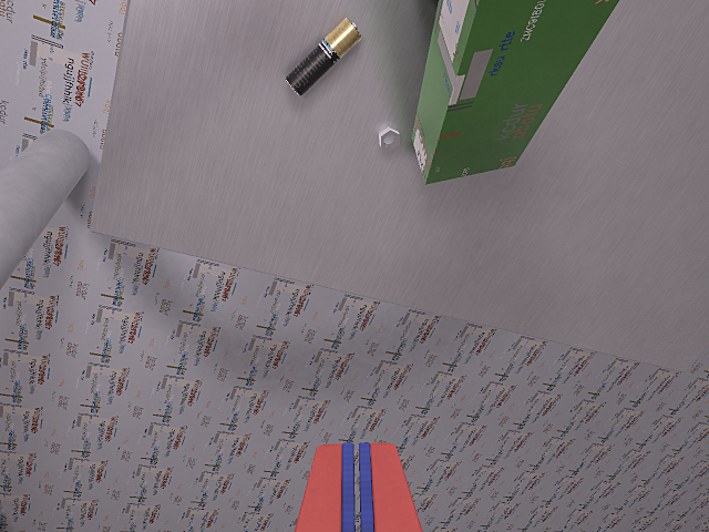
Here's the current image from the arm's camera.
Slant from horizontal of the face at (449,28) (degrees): 90
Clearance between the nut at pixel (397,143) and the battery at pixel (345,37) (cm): 5.5
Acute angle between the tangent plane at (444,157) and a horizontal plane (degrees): 41
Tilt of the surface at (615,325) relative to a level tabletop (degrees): 0
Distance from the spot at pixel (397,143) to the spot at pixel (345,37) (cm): 7.7
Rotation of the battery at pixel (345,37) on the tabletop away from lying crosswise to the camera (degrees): 40
